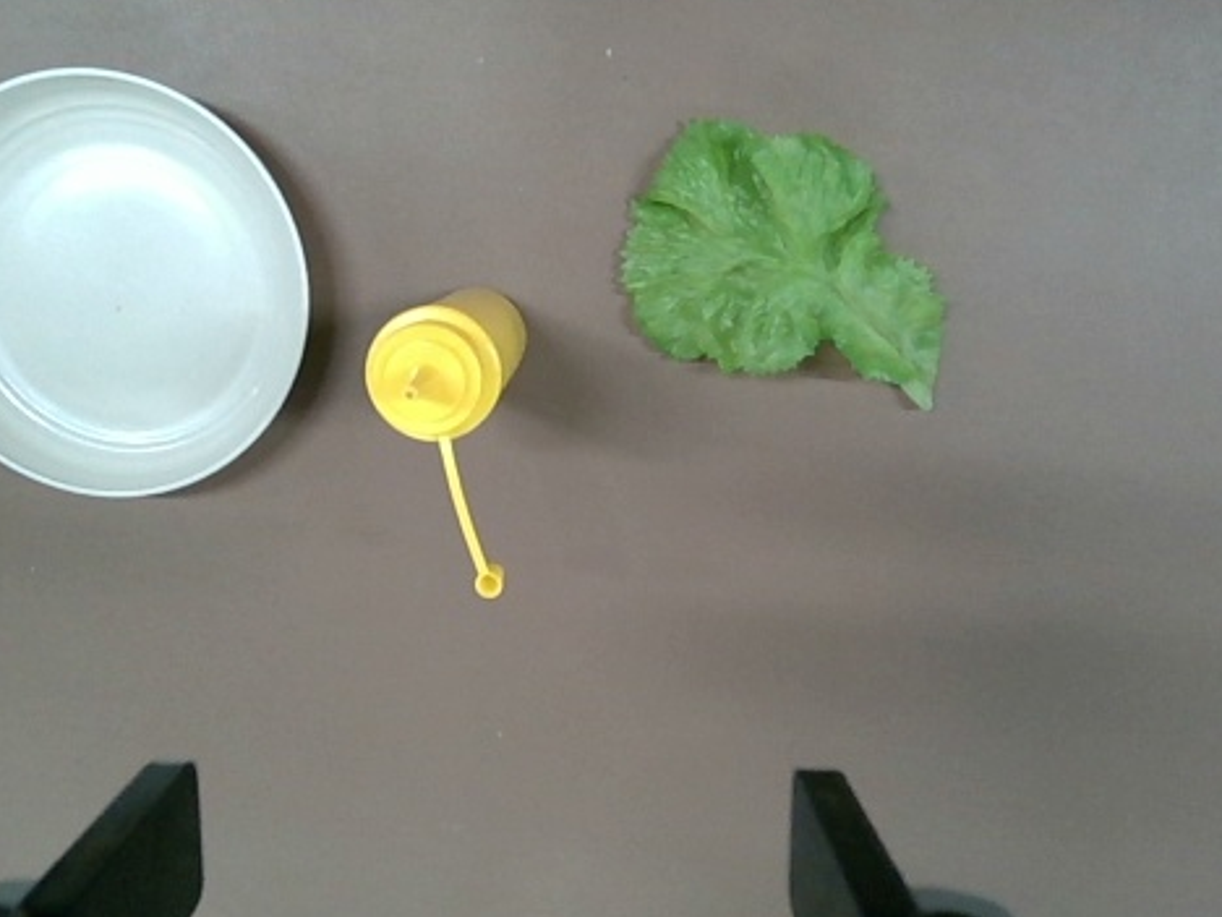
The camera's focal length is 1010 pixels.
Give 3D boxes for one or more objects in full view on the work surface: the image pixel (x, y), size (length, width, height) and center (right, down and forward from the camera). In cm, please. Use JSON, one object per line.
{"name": "yellow squeeze bottle", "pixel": [434, 372], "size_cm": [9.7, 4.5, 15.4], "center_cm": [-4.8, -2.2, 41.5]}
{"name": "green lettuce leaf", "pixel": [748, 252], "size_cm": [15.2, 10.7, 2.7], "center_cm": [8.4, -9.1, 46.4]}

